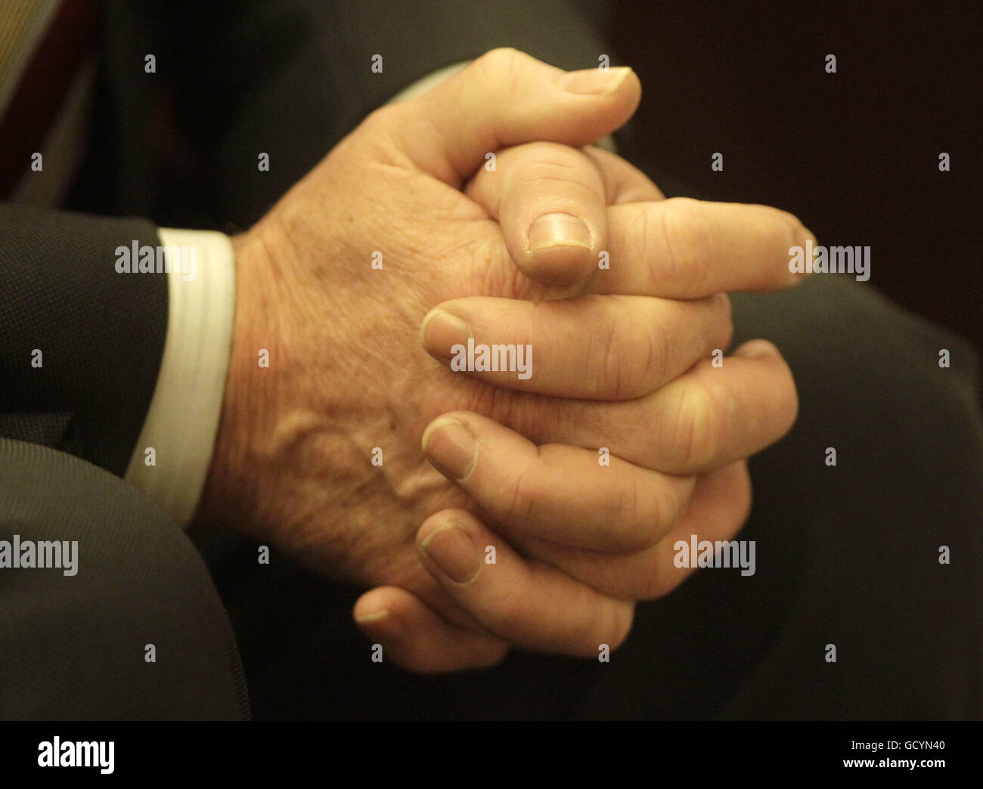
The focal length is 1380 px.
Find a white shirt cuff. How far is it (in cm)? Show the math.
Pixel: (189, 372)
Edges: (171, 514), (206, 231)
Size in the image = sqrt((206 - 171)^2 + (514 - 231)^2) = 285 px
True size ≈ 6.8 cm
Depth = focal length * true size / size in the image = 1380 * 6.8 / 285 = 32.9 cm
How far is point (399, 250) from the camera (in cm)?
33.0
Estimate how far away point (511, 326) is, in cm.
31.0
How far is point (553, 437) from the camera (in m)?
0.33
